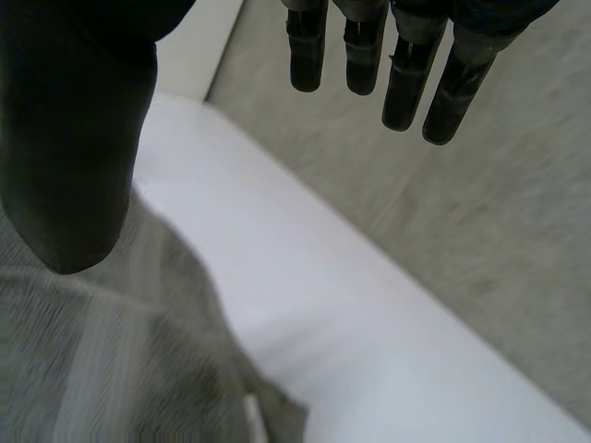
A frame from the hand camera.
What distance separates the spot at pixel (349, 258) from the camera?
23.1 in from the camera.
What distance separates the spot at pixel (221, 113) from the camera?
36.3 in from the camera.
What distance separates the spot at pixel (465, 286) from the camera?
23.3 in from the camera.
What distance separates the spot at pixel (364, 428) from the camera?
12.1 in from the camera.
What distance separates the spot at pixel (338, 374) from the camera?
13.9 in from the camera.
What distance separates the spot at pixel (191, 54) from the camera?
33.2 in from the camera.
